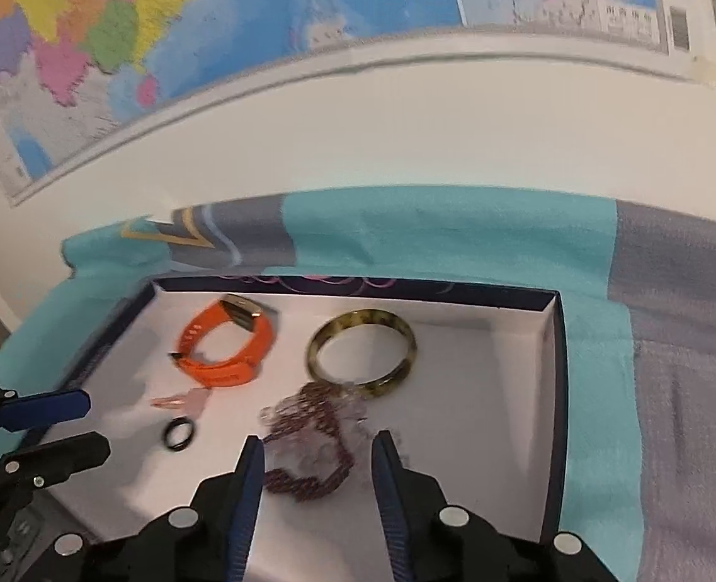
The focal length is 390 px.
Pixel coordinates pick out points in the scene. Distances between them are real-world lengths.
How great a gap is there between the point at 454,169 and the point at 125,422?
28.2 cm

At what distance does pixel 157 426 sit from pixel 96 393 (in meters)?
0.078

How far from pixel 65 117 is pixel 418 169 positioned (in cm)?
41.4

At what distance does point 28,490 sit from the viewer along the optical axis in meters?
0.097

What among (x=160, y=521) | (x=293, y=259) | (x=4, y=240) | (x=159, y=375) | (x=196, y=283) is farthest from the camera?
(x=4, y=240)

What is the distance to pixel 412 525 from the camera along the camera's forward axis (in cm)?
7.2

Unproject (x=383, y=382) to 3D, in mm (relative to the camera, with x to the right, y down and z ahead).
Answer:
(13, 44, 186)

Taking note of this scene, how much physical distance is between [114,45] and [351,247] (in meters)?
0.305

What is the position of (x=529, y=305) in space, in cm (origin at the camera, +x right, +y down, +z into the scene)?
(9.0, 0.5, 18.9)

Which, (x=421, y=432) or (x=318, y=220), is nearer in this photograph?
(x=421, y=432)

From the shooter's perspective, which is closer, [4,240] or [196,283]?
[196,283]

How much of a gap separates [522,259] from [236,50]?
261 millimetres

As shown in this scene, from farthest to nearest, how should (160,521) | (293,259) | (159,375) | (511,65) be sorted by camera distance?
(293,259) → (159,375) → (511,65) → (160,521)

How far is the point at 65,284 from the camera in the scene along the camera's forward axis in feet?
1.442

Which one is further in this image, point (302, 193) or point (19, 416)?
point (302, 193)

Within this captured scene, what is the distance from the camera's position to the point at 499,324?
0.201 metres

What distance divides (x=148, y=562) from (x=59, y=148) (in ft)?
1.761

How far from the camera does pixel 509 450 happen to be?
0.494ft

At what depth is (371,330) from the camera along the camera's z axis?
0.227m

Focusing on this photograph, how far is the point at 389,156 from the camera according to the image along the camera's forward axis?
0.272 meters

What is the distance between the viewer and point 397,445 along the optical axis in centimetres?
16.5

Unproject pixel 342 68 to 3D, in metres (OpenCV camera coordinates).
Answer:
(-0.006, -0.157, 0.239)

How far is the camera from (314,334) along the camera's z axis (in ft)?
0.731
